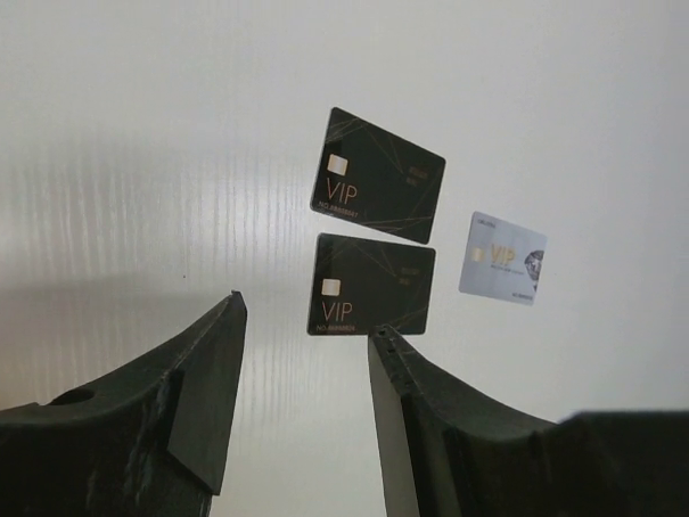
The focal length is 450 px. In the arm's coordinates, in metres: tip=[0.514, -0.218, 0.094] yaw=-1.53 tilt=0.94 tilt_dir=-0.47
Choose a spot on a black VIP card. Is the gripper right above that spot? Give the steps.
Black VIP card: at (378, 181)
Where the gripper would land: (240, 310)
Offset right in the picture ≈ 0.084 m
Offset up in the picture ≈ 0.063 m
Picture right, in the arm's axes = (cos(yaw), sin(yaw)) = (cos(-1.53), sin(-1.53)) = (0.041, -0.999)
Picture up, in the arm's axes = (-sin(yaw), cos(yaw)) = (0.999, 0.041)
Move = offset right × picture right + offset up × picture up = 0.084 × (0.041, -0.999) + 0.063 × (0.999, 0.041) = (0.066, -0.081) m
Target = tip + move = (0.514, -0.218) + (0.066, -0.081) = (0.580, -0.299) m
Distance to move = √(0.066² + (-0.081)²) = 0.104 m
Lined up (within 0.02 m)? 0.104 ≥ 0.02, so no
